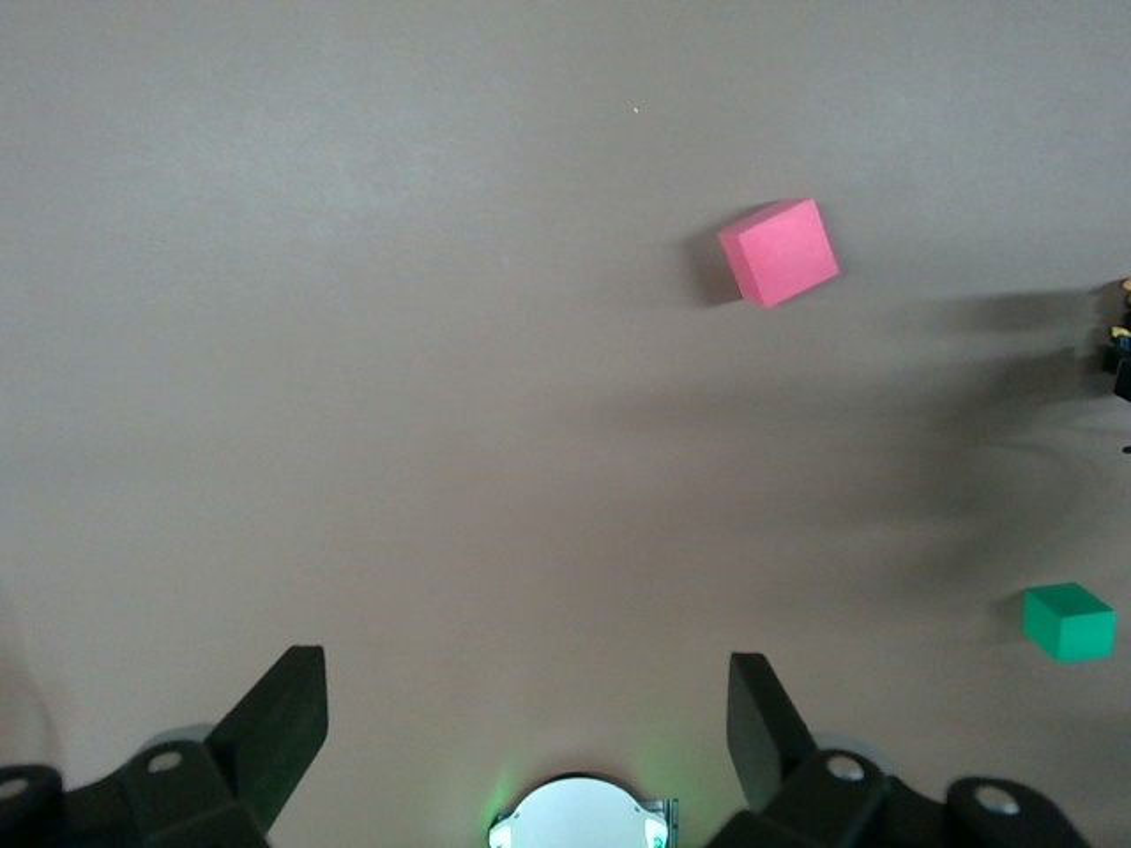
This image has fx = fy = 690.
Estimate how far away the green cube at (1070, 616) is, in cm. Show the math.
Actual span: about 7.1 cm
Endpoints: (1070, 583), (1070, 659)
Span in pixels = 659 - 583 = 76 px
Depth = focal length * actual span / span in pixels = 690 * 7.1 / 76 = 64.5 cm
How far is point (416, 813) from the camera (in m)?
0.72
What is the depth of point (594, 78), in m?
0.51
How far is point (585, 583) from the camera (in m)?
0.65
